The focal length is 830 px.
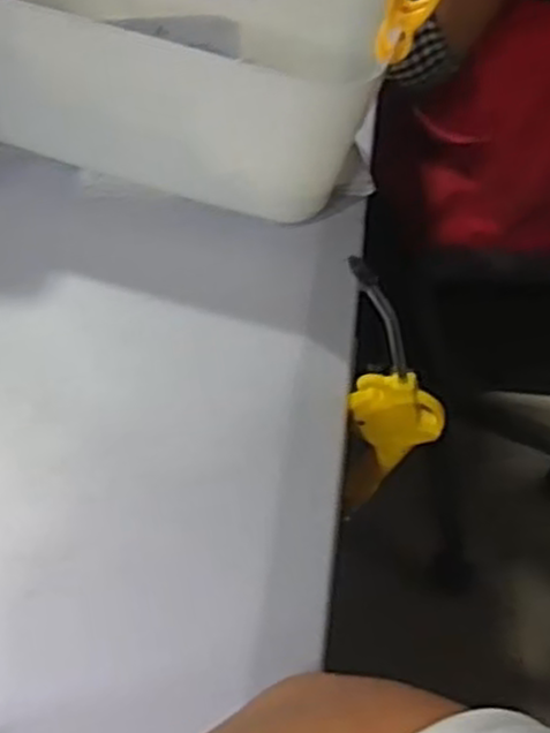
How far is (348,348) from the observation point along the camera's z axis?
0.532 meters

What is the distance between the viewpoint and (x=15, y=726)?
336 mm

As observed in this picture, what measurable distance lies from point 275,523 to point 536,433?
46.37 inches

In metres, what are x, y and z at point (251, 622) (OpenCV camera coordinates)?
(-0.012, 0.119, 0.385)

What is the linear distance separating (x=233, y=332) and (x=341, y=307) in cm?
8.1

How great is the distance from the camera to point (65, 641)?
1.201ft

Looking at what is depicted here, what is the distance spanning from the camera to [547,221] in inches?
41.18

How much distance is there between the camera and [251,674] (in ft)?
1.214

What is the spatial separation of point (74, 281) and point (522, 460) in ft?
3.694

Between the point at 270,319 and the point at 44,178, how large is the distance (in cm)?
20.4

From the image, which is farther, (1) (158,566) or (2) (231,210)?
(2) (231,210)

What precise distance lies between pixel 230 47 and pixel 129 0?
0.092 meters

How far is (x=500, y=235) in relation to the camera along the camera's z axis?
1.012m

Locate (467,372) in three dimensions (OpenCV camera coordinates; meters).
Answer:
(0.269, 0.009, 1.249)

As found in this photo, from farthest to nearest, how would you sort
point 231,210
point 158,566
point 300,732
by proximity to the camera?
point 231,210, point 158,566, point 300,732

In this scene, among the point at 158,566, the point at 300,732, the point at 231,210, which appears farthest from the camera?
the point at 231,210

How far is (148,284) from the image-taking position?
53.9 centimetres

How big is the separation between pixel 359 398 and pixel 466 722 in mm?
255

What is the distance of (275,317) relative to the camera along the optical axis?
1.756 ft

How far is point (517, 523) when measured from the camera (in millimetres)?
1412

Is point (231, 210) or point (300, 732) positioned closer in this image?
point (300, 732)

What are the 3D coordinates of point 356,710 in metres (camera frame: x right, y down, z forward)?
(0.027, 0.119, 0.292)
